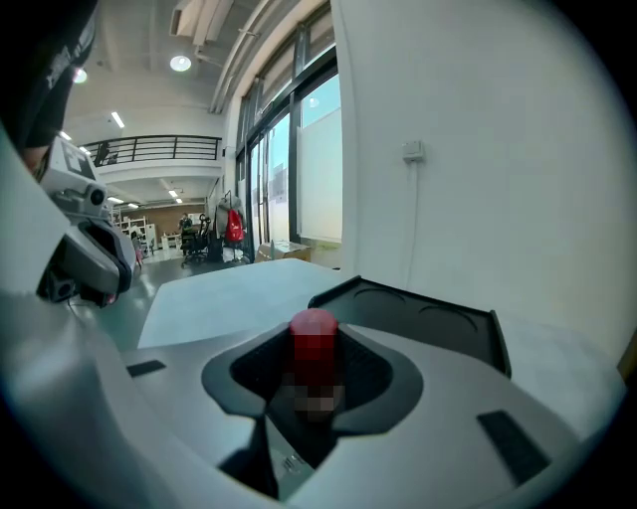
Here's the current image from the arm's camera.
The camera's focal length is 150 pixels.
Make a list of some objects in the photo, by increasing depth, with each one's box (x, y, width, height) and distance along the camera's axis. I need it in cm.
- cardboard box: [255, 241, 56, 21]; 120.1 cm
- red bag: [225, 210, 19, 33]; 249.5 cm
- black office chair: [181, 214, 30, 54]; 341.6 cm

